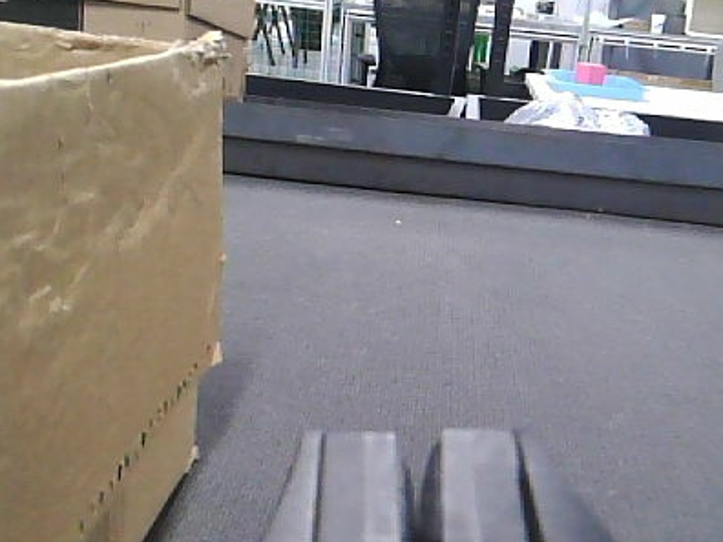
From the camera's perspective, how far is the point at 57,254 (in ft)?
0.814

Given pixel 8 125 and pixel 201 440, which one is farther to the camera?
pixel 201 440

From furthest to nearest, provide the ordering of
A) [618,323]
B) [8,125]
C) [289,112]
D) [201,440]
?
[289,112] → [618,323] → [201,440] → [8,125]

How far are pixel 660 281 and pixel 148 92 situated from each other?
55.8 cm

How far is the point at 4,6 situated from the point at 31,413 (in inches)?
33.83

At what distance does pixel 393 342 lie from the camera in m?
0.602

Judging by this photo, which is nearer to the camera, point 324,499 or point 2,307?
point 324,499

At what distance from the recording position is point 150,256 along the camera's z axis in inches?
12.64

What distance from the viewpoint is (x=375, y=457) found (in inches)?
4.06

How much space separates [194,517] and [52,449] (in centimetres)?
14.1

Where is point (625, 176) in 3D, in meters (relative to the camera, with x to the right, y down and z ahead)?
(0.303, -0.109, 1.020)

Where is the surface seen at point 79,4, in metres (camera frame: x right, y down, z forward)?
(-0.298, -0.283, 0.976)

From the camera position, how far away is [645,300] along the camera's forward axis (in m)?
0.710

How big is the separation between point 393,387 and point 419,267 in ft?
0.753

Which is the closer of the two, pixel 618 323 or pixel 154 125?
pixel 154 125

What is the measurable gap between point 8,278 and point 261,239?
580mm

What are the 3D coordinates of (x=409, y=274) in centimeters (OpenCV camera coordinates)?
(3.9, 0.3, 73.2)

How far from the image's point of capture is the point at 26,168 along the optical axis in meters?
0.226

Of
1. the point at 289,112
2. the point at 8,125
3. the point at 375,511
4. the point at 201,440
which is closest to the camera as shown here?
the point at 375,511

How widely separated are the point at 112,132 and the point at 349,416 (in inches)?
11.37

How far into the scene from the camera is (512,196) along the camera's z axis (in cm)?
104.1

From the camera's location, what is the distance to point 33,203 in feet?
0.758

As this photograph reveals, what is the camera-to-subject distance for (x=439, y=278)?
0.727 m
